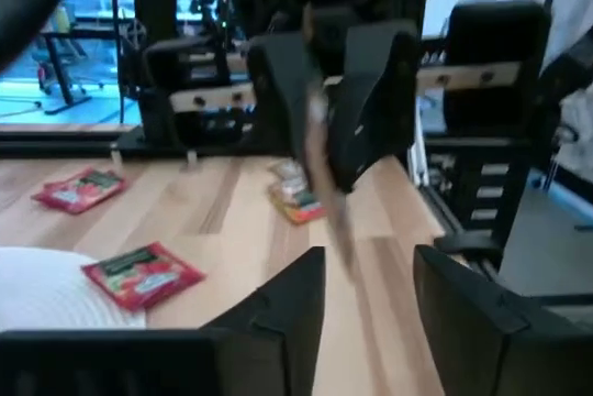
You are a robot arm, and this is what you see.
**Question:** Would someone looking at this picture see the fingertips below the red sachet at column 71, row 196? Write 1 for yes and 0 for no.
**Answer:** 1

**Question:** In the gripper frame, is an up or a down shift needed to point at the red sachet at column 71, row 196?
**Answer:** down

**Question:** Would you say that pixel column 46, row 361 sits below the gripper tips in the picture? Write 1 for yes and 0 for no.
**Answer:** 1

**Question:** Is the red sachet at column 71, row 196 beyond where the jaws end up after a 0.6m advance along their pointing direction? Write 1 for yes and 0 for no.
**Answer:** 0

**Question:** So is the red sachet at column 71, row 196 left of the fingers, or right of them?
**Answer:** left

